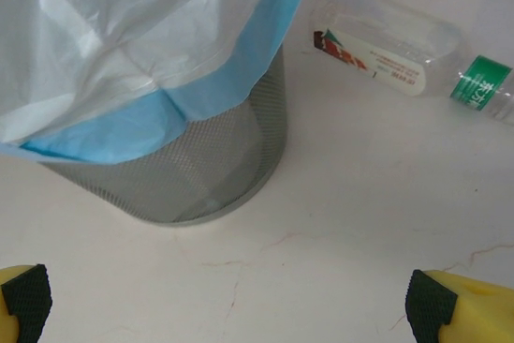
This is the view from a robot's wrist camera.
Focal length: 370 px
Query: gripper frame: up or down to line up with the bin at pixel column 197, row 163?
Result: Down.
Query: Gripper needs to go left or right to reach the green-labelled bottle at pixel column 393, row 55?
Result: Right.
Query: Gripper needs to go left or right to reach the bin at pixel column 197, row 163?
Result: Left.
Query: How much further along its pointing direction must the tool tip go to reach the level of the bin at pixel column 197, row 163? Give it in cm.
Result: 14.9 cm.
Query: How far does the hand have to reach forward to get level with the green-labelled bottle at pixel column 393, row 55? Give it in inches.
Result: 10.3 in.
